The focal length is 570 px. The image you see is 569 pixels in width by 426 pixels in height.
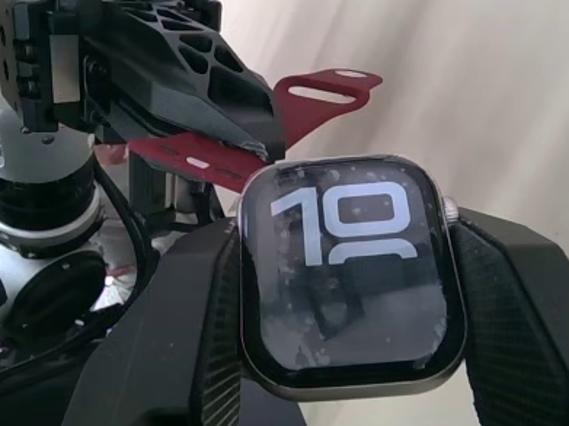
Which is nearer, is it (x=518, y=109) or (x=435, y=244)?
(x=435, y=244)

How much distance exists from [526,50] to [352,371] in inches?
6.03

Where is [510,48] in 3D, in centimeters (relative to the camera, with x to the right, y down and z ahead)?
(8.0, -5.8, 20.0)

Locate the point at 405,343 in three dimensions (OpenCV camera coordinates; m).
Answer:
(0.017, 0.019, 0.085)

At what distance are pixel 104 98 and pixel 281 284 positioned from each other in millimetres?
89

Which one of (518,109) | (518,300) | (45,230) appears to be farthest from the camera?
(45,230)

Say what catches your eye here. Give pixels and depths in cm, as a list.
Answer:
- strap (307, 105): 14.3 cm

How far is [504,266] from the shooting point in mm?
74

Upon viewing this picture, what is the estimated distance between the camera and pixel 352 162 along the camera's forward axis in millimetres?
96

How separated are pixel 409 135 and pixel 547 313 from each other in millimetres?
188

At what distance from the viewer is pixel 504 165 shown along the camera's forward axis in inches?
7.56

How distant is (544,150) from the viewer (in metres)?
0.178

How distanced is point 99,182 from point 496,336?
292 mm

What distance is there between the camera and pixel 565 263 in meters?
0.072

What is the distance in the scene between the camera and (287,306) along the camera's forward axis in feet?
0.290

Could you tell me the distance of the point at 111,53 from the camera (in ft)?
0.455

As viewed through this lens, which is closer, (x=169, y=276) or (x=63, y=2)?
(x=169, y=276)

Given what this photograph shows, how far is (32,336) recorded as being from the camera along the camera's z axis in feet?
1.067
